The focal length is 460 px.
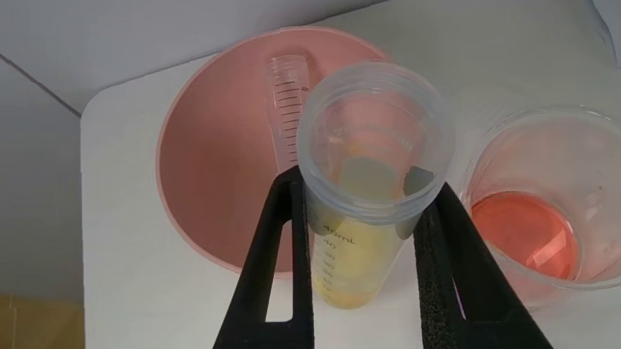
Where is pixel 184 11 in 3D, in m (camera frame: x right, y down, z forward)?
(-0.090, -0.117, 0.335)

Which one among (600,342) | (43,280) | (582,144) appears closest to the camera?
(582,144)

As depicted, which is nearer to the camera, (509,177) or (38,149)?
(509,177)

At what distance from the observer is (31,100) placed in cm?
38.0

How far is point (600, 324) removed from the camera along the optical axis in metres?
0.25

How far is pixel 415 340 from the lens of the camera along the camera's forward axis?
26.7 centimetres

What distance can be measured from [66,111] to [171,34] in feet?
0.42

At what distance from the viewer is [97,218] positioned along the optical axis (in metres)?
0.34

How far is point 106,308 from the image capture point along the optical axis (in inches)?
12.37

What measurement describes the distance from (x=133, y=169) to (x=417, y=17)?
0.810 feet

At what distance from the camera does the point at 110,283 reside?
12.63 inches

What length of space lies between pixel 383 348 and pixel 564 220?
0.444 ft

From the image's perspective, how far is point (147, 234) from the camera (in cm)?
32.9

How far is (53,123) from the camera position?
412 millimetres

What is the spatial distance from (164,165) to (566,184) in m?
0.22

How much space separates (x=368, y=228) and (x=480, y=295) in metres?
0.03

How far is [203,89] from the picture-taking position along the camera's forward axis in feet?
0.93

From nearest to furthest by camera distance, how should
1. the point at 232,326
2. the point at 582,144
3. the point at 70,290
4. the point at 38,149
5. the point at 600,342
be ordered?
the point at 232,326
the point at 582,144
the point at 600,342
the point at 38,149
the point at 70,290

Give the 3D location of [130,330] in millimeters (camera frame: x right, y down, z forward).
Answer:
(-122, 106, 305)

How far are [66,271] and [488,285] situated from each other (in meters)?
0.83

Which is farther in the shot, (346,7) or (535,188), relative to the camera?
(346,7)

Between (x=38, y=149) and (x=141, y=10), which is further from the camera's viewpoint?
(x=38, y=149)

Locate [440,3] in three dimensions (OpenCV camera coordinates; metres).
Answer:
(0.100, -0.131, 0.353)
